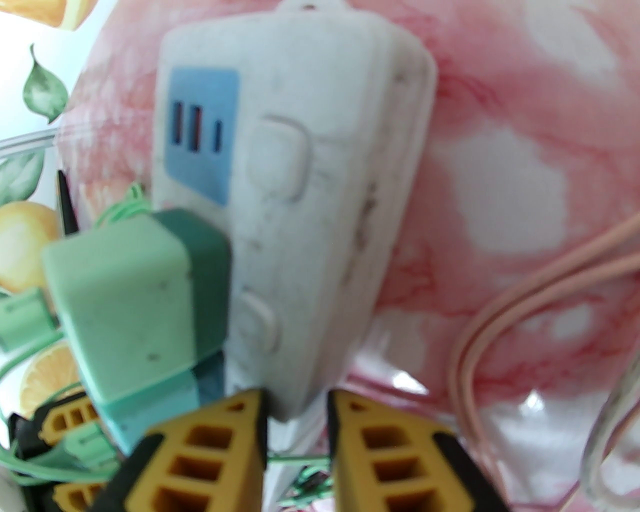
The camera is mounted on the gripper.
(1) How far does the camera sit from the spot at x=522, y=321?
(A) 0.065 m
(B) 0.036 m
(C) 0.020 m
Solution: (A)
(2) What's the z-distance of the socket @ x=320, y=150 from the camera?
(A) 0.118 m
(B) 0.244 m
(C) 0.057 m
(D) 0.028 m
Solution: (C)
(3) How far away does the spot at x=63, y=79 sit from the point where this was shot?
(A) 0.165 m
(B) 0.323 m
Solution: (B)
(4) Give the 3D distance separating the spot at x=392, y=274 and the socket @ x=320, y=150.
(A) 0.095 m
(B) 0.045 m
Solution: (B)
